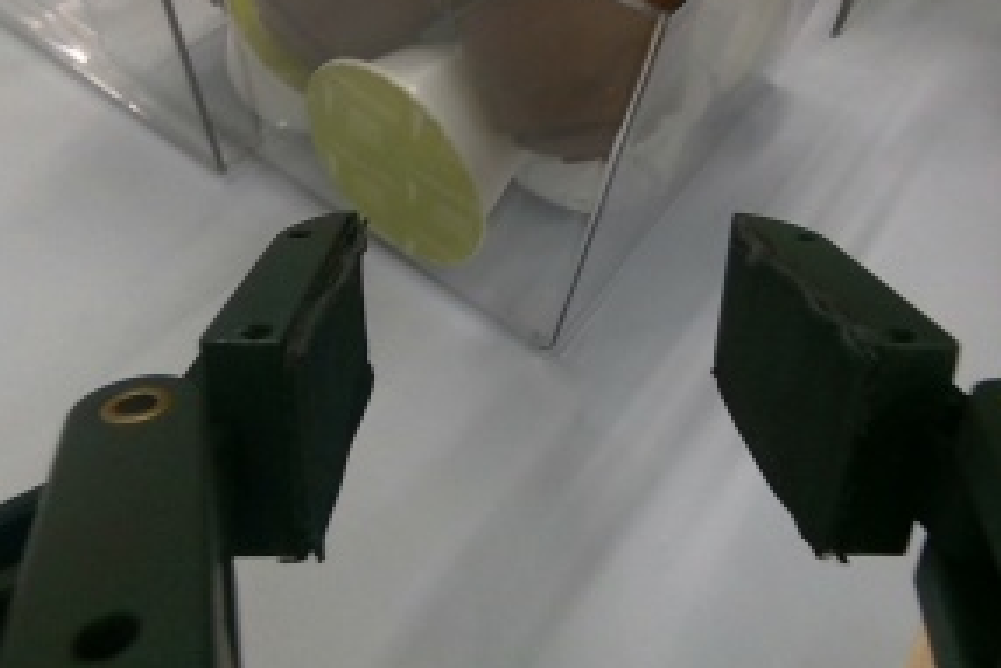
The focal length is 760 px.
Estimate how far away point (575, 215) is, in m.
0.151
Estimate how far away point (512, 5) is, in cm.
12.5
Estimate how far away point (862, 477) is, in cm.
7.7
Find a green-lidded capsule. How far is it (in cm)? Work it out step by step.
Pixel: (400, 159)
Edges: (357, 59), (482, 246)
Span in the image = √((482 - 357)² + (246 - 59)²) = 225 px
Actual span ≈ 4.6 cm
Depth = focal length · actual span / span in the image = 760 · 4.6 / 225 = 15.5 cm
